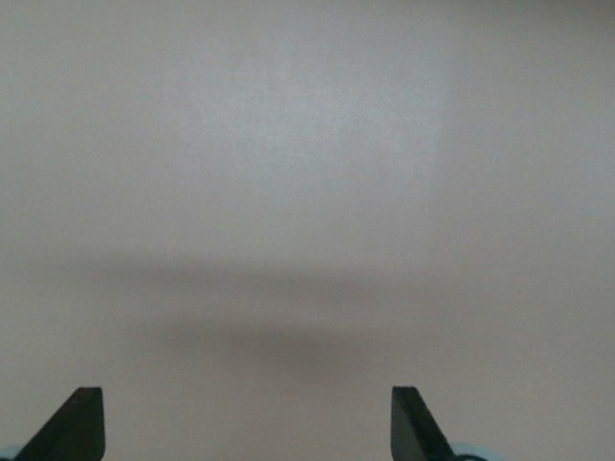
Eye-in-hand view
**Question:** Please report the distance between the lens and point <568, 131>. In cm, please.
**Answer:** 57 centimetres or so.

**Question:** I want to know how far point <53, 383> is from point <428, 166>. In cm, please.
**Answer:** Close to 50 centimetres.

**Question:** Depth reading at point <53, 383>? In cm, please.
**Answer:** Looks like 56 centimetres.

**Question:** what is distance of point <38, 91> to the camera
In cm, please.
**Answer:** That's 52 centimetres.

**Question:** Depth of point <587, 233> from the viewer? In cm, please.
**Answer:** Point <587, 233> sits about 58 centimetres away.

**Question:** How much distance separates the camera from point <428, 166>? In cm, please.
**Answer:** That's 56 centimetres.

